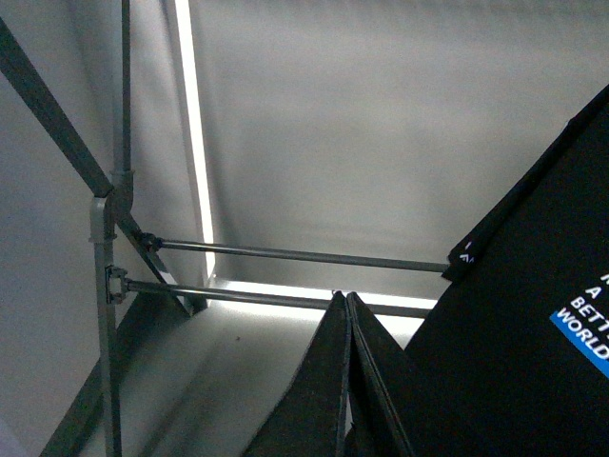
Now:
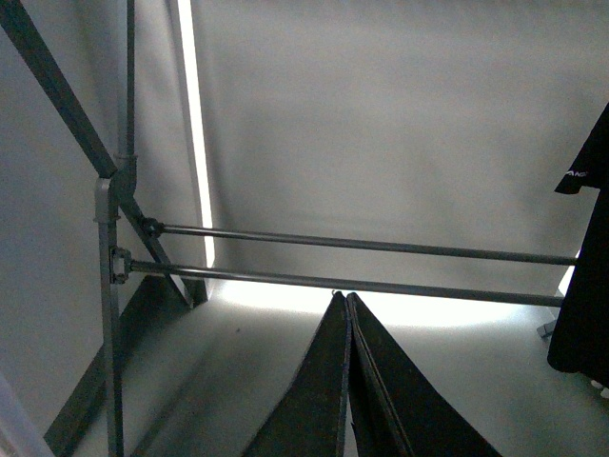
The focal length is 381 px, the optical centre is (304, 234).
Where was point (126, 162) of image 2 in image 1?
[122, 178]
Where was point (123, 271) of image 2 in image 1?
[120, 291]
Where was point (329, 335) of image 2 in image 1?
on the gripper
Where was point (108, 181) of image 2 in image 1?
[104, 200]
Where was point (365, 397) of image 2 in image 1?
on the gripper
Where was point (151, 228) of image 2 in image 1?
[149, 242]
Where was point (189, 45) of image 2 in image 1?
[187, 51]
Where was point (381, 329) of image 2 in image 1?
on the gripper
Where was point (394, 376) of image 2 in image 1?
on the gripper
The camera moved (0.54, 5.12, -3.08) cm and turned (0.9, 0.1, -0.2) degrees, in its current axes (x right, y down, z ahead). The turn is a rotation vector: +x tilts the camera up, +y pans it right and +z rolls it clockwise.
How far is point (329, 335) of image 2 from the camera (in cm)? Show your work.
Same point in image 1: it moves with the camera, so can't triangulate
Depth ~ 8.0 cm
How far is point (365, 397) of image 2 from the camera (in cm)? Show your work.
Same point in image 1: it moves with the camera, so can't triangulate
Depth ~ 7.5 cm
